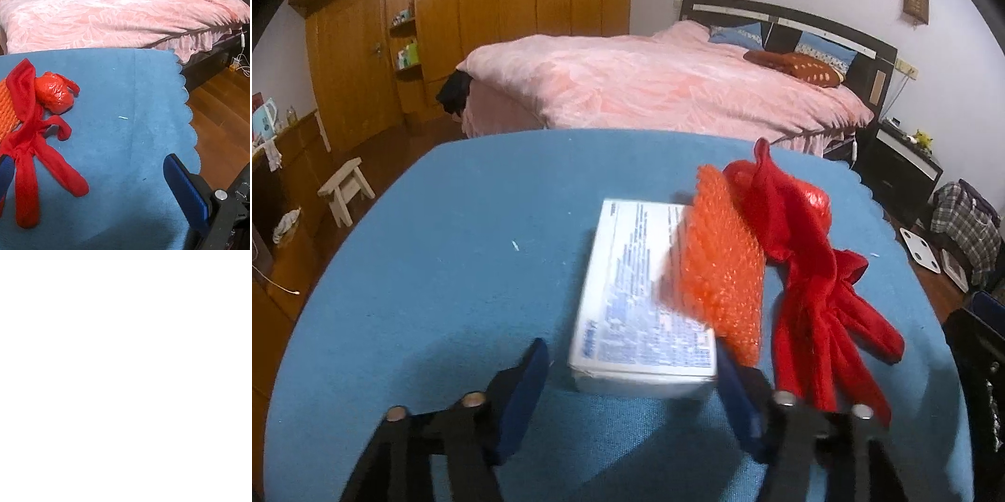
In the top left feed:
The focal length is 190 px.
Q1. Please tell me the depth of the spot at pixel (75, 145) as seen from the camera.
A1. Approximately 19.7 cm.

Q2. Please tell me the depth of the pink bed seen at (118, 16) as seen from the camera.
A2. Approximately 55.2 cm.

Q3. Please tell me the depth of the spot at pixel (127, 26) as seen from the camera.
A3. Approximately 55.7 cm.

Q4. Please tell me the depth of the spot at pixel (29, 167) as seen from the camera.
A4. Approximately 16.5 cm.

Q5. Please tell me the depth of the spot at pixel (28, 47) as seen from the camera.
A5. Approximately 40.9 cm.

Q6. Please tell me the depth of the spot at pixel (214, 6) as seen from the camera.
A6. Approximately 85.6 cm.

